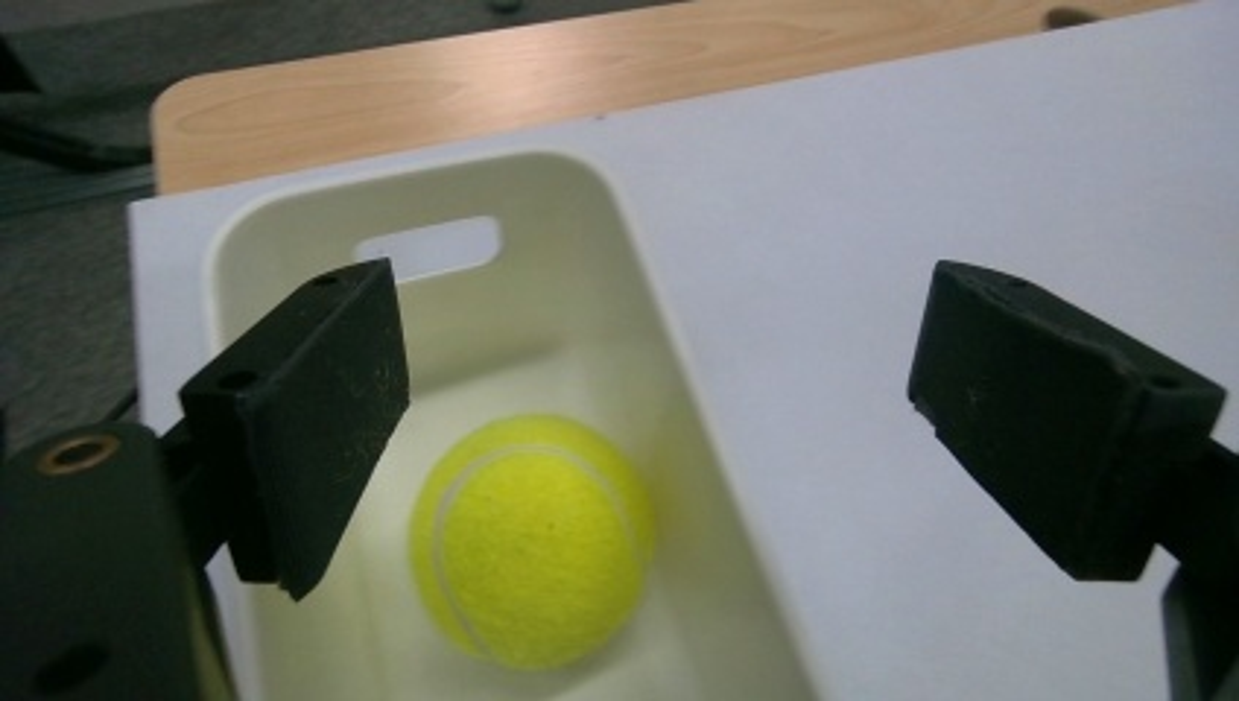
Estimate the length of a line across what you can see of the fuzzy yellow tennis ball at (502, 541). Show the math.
True size ≈ 6.0 cm
Endpoints: (410, 541), (653, 541)
Size in the image = 653 − 410 = 243 px
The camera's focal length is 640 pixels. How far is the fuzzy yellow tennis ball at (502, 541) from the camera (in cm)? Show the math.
Depth = focal length × true size ÷ size in the image = 640 × 6.0 ÷ 243 = 15.8 cm
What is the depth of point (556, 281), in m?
0.204
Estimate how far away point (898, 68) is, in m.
0.349
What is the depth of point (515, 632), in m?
0.148
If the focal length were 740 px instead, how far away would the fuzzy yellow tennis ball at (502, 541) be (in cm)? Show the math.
Depth = focal length × true size ÷ size in the image = 740 × 6.0 ÷ 243 = 18.3 cm
